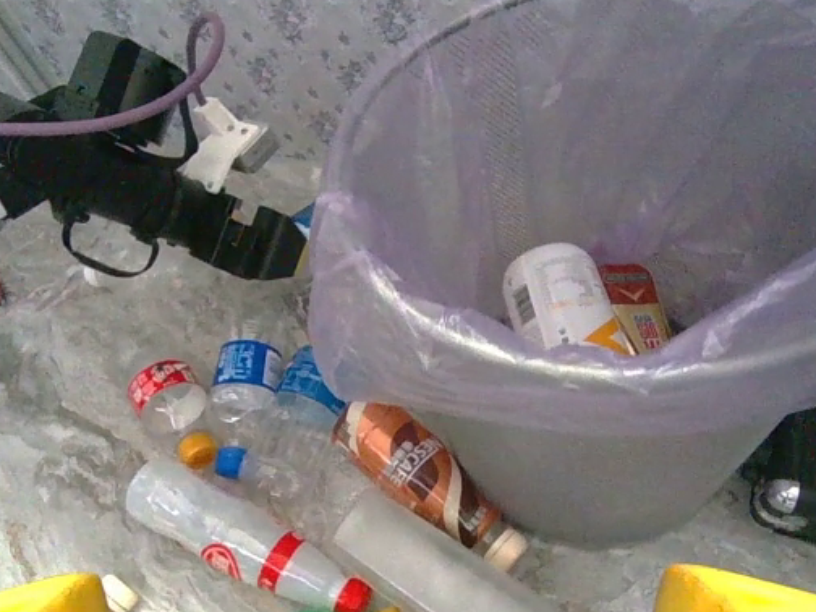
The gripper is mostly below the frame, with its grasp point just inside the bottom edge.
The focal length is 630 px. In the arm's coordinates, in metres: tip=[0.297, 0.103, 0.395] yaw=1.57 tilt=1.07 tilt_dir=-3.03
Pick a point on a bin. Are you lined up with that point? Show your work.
Bin: at (504, 361)
Going straight down, the gripper lands: below the picture
Error right in the picture ≈ 0.025 m
Error up in the picture ≈ 0.102 m
Picture right, in the arm's axes = (cos(yaw), sin(yaw)) = (cos(1.57), sin(1.57)) = (0.001, 1.000)
Picture up, in the arm's axes = (-sin(yaw), cos(yaw)) = (-1.000, 0.001)
Move = error right × picture right + error up × picture up = 0.025 × (0.001, 1.000) + 0.102 × (-1.000, 0.001) = (-0.102, 0.025) m
Goal = tip + move = (0.297, 0.103) + (-0.102, 0.025) = (0.195, 0.128) m
Length of the move = √((-0.102)² + 0.025²) = 0.105 m
Lined up (within 0.02 m)? 0.105 ≥ 0.02, so no
